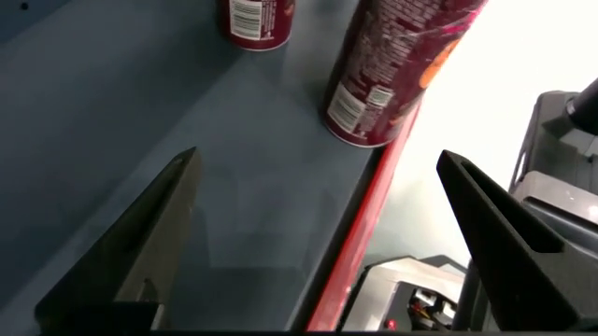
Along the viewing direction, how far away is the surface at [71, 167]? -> 20.0 cm
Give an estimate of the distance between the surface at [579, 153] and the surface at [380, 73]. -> 47.7 cm
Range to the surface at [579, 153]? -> 46.3 cm
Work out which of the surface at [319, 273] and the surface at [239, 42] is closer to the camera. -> The surface at [319, 273]
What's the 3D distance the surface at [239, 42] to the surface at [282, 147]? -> 10.8 cm
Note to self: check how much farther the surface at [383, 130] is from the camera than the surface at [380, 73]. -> 4.4 cm
